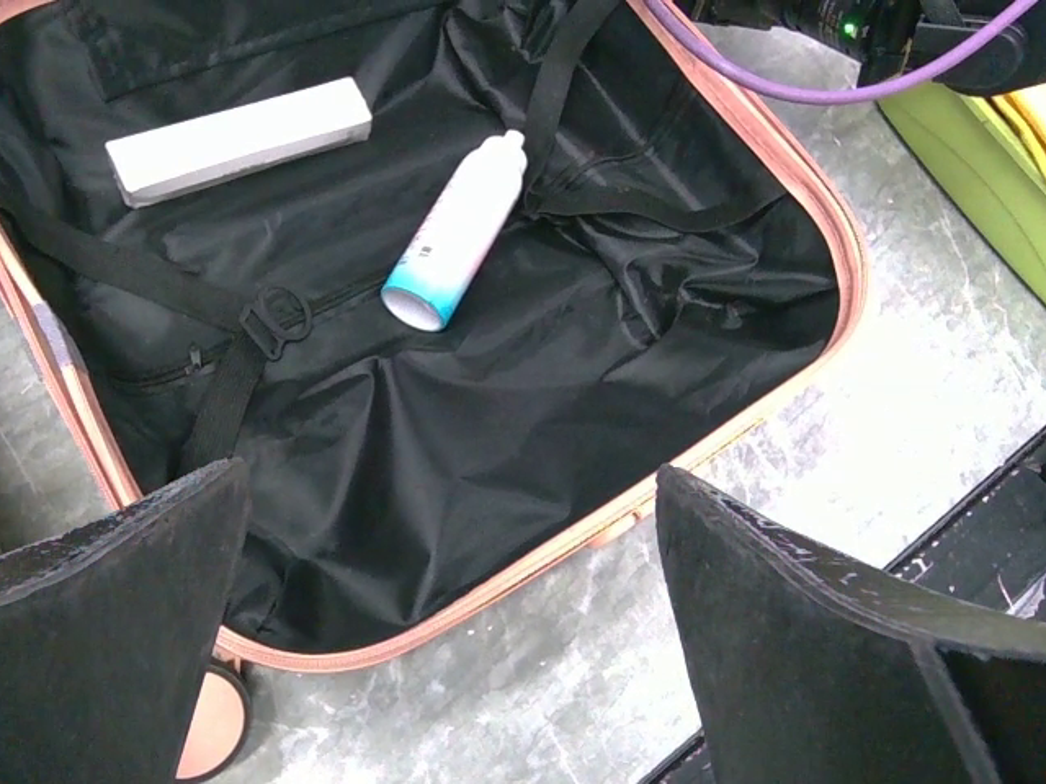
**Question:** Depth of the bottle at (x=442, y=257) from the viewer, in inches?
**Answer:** About 16.8 inches.

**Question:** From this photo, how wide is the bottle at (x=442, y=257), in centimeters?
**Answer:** About 4.3 centimeters.

